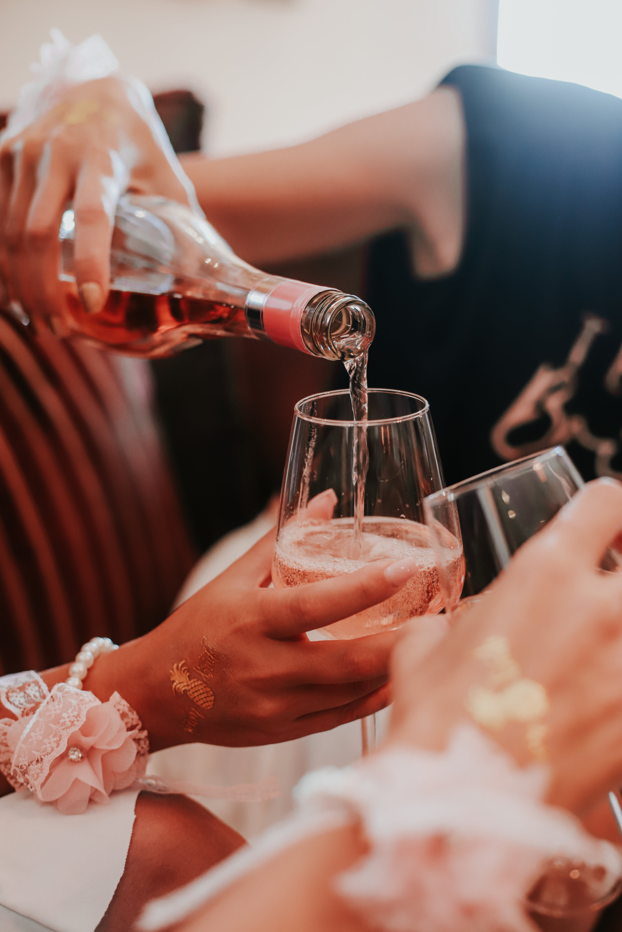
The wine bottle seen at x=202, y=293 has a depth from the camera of 52.7 centimetres.
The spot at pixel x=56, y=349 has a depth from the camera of 74.9 centimetres.
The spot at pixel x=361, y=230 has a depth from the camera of 75.6 centimetres.
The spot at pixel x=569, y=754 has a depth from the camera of 27.2 centimetres.
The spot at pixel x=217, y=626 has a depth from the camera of 40.3 centimetres.
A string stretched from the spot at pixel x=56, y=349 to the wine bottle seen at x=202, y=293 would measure 26.4 centimetres.
